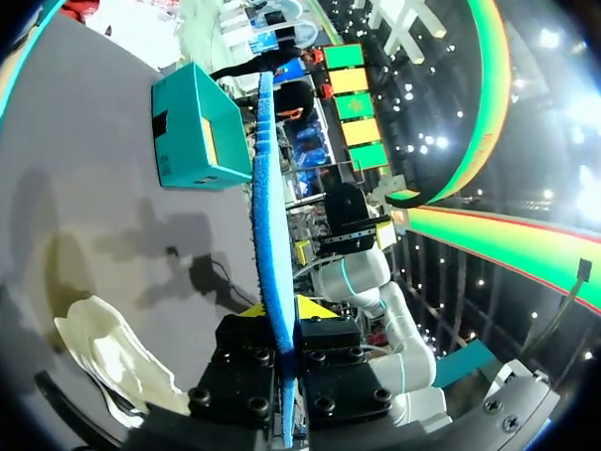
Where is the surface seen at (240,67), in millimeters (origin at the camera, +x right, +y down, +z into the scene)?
(-826, -2201, 2232)

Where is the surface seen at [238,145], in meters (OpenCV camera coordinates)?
(-0.231, -0.299, 0.725)

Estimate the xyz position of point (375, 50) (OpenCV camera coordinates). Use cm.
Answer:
(236.4, -545.4, 454.9)

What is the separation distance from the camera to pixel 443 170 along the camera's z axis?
13.906ft

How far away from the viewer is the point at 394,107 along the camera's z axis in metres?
5.171

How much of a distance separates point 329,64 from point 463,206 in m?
5.737

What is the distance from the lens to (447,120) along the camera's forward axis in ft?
11.641

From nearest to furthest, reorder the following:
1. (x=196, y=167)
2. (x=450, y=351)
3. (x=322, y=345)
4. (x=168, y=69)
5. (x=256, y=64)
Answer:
1. (x=322, y=345)
2. (x=196, y=167)
3. (x=168, y=69)
4. (x=256, y=64)
5. (x=450, y=351)

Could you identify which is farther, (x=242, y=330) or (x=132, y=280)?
(x=132, y=280)

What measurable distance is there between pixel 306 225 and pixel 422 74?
16.120 ft

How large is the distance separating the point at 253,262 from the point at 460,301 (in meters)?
5.862

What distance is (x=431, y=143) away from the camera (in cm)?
433.1

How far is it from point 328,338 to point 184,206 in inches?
21.08

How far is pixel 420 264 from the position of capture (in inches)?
228.10

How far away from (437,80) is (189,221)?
5.577 m

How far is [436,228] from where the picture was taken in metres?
4.498

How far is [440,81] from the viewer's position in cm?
317.9

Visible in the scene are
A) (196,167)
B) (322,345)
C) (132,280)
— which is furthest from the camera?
(196,167)

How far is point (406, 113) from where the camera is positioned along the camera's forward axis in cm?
480.9

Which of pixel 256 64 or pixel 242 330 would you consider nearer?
pixel 242 330

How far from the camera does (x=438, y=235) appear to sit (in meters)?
4.469

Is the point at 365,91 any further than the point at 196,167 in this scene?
Yes

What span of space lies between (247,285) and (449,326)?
6.562 meters
